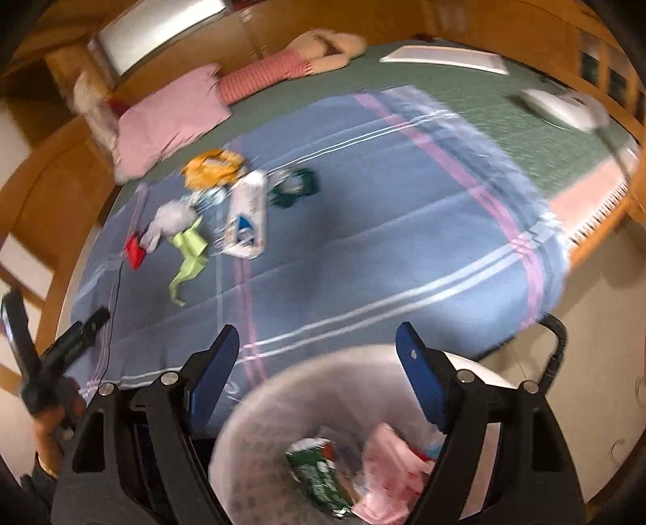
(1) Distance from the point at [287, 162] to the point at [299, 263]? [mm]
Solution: 231 millimetres
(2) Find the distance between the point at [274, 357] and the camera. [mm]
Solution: 240 millimetres
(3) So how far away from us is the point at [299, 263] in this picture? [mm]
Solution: 294 millimetres
